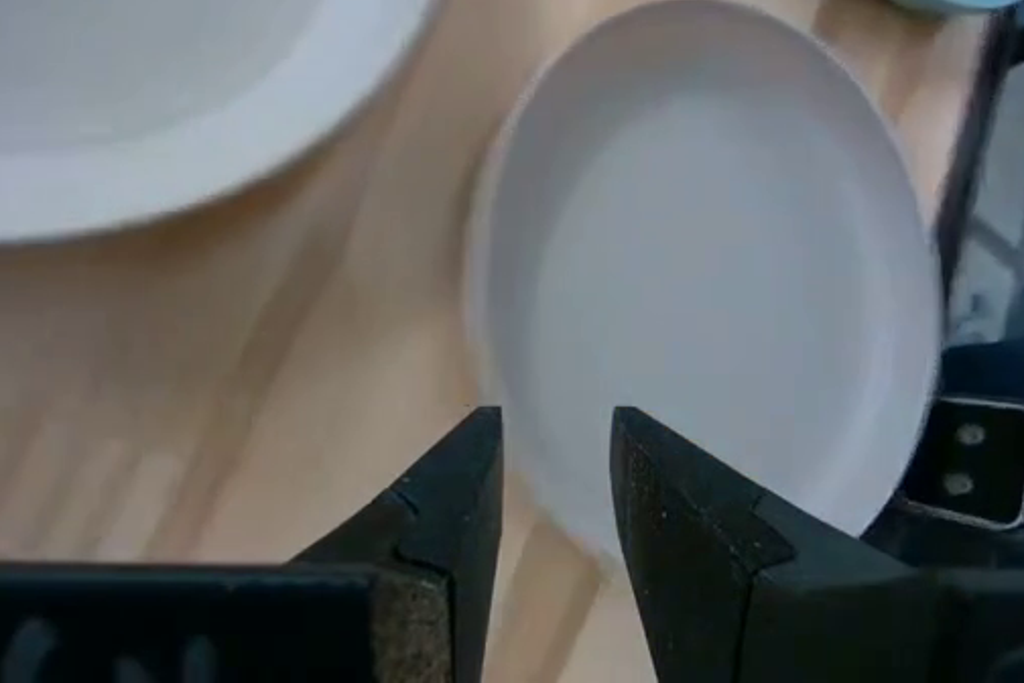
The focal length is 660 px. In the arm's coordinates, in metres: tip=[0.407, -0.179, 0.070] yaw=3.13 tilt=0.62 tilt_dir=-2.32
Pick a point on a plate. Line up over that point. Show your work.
Plate: at (701, 289)
Where the gripper would land: (415, 417)
Gap right in the picture ≈ 0.103 m
Gap up in the picture ≈ 0.042 m
Picture right, in the arm's axes = (cos(yaw), sin(yaw)) = (cos(3.13), sin(3.13)) = (-1.000, 0.012)
Picture up, in the arm's axes = (-sin(yaw), cos(yaw)) = (-0.012, -1.000)
Move = gap right × picture right + gap up × picture up = 0.103 × (-1.000, 0.012) + 0.042 × (-0.012, -1.000) = (-0.104, -0.041) m
Goal = tip + move = (0.407, -0.179) + (-0.104, -0.041) = (0.303, -0.220) m
Distance to move = √((-0.104)² + (-0.041)²) = 0.112 m
Lined up before the move (within 0.02 m)? 0.112 ≥ 0.02, so no
